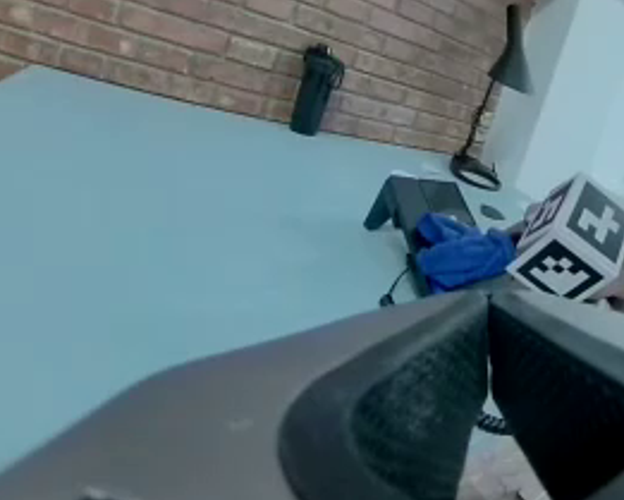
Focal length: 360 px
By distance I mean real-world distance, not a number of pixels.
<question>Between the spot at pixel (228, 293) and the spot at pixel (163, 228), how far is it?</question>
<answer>My estimate is 12.0 centimetres.</answer>
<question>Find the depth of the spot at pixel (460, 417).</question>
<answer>Looks like 10.4 centimetres.</answer>
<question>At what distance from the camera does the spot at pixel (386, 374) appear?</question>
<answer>That's 8.0 centimetres.</answer>
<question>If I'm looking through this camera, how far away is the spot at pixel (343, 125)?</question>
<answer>Roughly 95.8 centimetres from the viewpoint.</answer>
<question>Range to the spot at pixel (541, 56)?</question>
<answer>It's roughly 84.5 centimetres from the lens.</answer>
